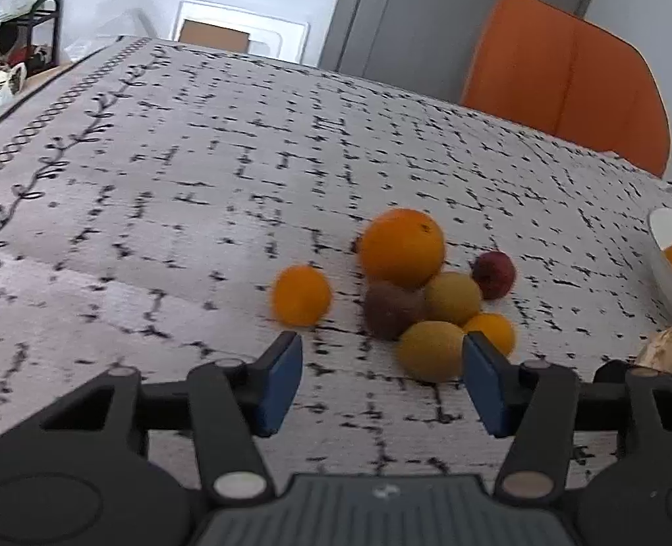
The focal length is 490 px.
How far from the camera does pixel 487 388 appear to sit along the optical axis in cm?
10.7

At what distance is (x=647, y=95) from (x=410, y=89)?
1030 millimetres

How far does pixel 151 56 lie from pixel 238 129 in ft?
0.528

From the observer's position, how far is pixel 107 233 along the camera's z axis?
207 millimetres

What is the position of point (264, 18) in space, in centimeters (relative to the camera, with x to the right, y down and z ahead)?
(-25.8, -84.5, 148.5)

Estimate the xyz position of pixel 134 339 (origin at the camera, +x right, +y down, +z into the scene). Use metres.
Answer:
(-0.076, 0.026, 0.172)

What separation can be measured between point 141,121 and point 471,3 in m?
1.554

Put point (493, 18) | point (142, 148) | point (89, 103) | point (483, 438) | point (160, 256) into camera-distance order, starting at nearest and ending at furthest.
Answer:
point (483, 438) < point (160, 256) < point (142, 148) < point (89, 103) < point (493, 18)

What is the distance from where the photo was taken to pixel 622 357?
236 mm

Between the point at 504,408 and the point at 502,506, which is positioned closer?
the point at 502,506

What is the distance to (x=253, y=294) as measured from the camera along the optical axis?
210mm

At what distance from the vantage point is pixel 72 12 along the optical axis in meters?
1.424

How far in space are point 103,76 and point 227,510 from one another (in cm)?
37.9

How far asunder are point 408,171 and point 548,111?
57.7cm

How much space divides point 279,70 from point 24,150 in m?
0.275

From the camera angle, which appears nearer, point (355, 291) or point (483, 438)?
point (483, 438)

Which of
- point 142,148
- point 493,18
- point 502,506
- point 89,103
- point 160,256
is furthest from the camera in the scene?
point 493,18

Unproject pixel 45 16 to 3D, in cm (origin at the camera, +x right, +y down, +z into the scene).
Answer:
(-104.8, -85.1, 132.5)

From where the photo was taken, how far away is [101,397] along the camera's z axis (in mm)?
88

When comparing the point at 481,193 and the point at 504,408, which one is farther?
the point at 481,193

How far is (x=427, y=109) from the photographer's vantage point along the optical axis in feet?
1.551

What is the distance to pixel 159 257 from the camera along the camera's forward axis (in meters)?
0.208

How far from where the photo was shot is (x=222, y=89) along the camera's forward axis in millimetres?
377
